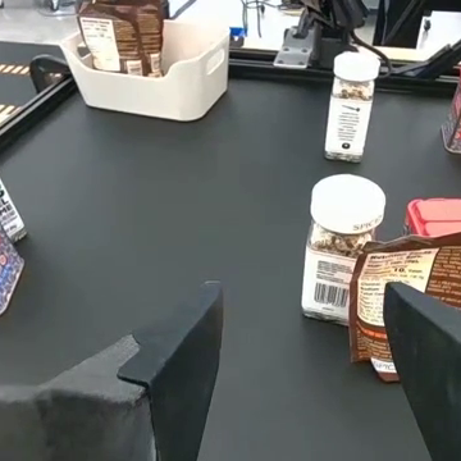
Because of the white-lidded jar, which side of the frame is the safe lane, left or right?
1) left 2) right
1
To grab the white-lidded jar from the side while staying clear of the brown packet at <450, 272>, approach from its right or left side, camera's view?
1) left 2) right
1
